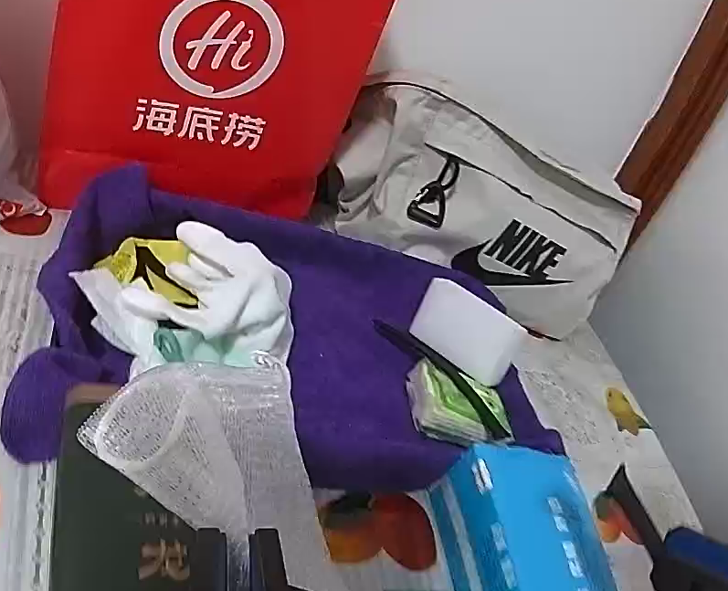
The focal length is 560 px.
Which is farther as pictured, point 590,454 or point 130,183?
point 590,454

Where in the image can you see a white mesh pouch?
[192,430]

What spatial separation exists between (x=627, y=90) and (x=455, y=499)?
614 millimetres

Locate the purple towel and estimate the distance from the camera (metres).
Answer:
(332,371), 0.376 metres

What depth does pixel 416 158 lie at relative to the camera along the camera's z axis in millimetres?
478

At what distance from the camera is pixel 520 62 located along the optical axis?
58.8 cm

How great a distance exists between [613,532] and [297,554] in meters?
0.380

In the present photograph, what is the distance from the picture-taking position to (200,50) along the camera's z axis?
35.1 centimetres

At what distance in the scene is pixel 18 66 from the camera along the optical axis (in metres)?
0.366

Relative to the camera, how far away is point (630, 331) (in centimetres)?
76.2

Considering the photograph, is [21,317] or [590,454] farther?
[590,454]

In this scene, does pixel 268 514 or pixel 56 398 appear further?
pixel 56 398

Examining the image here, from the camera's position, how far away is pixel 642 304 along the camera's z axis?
752mm

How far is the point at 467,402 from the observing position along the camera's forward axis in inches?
14.71

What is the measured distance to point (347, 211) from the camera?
0.519 meters

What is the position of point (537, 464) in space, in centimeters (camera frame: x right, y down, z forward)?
(10.7, 9.5, 31.5)

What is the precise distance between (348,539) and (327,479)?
36 millimetres

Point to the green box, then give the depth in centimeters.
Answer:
(110, 554), 16.2 centimeters

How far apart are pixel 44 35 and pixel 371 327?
1.175 ft

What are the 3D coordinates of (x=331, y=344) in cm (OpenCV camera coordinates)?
(-2.3, 3.5, 39.7)
